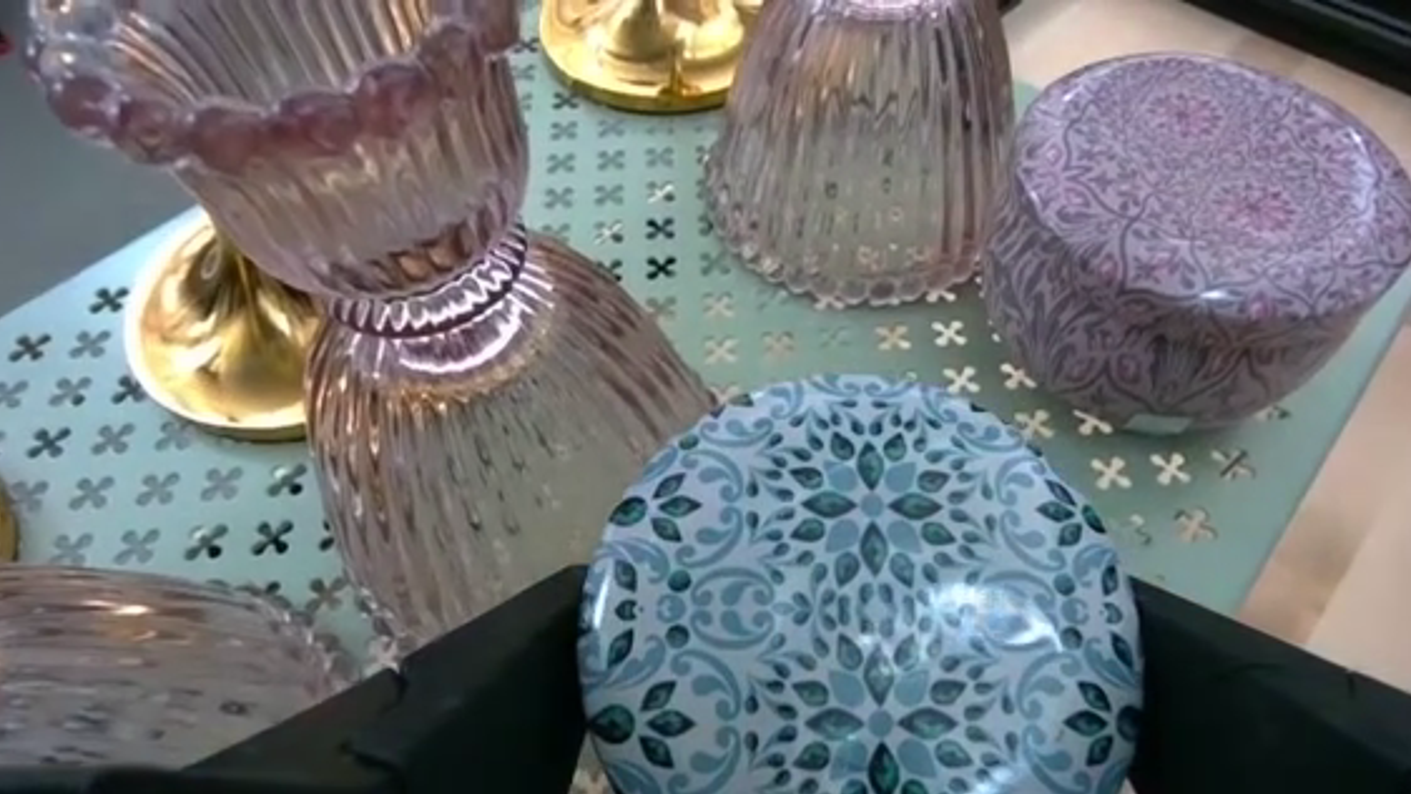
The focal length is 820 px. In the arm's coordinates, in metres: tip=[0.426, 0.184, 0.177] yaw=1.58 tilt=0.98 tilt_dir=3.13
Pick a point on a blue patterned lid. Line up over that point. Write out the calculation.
Blue patterned lid: pixel (864, 664)
Where the gripper would land: (845, 602)
Gap right in the picture ≈ -0.001 m
Gap up in the picture ≈ -0.019 m
Picture right, in the arm's axes = (cos(yaw), sin(yaw)) = (cos(1.58), sin(1.58)) = (-0.009, 1.000)
Picture up, in the arm's axes = (-sin(yaw), cos(yaw)) = (-1.000, -0.009)
Move = gap right × picture right + gap up × picture up = -0.001 × (-0.009, 1.000) + (-0.019) × (-1.000, -0.009) = (0.019, -0.001) m
Goal = tip + move = (0.426, 0.184) + (0.019, -0.001) = (0.445, 0.183) m
Length of the move = √(0.019² + (-0.001)²) = 0.019 m
Already lined up (within 0.02 m)? 0.019 < 0.02, so yes
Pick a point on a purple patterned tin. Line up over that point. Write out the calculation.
Purple patterned tin: pixel (1203, 229)
Where the gripper would land: (845, 602)
Gap right in the picture ≈ 0.051 m
Gap up in the picture ≈ 0.045 m
Picture right, in the arm's axes = (cos(yaw), sin(yaw)) = (cos(1.58), sin(1.58)) = (-0.009, 1.000)
Picture up, in the arm's axes = (-sin(yaw), cos(yaw)) = (-1.000, -0.009)
Move = gap right × picture right + gap up × picture up = 0.051 × (-0.009, 1.000) + 0.045 × (-1.000, -0.009) = (-0.045, 0.051) m
Goal = tip + move = (0.426, 0.184) + (-0.045, 0.051) = (0.381, 0.235) m
Length of the move = √((-0.045)² + 0.051²) = 0.068 m
Already lined up (within 0.02 m)? 0.068 ≥ 0.02, so no
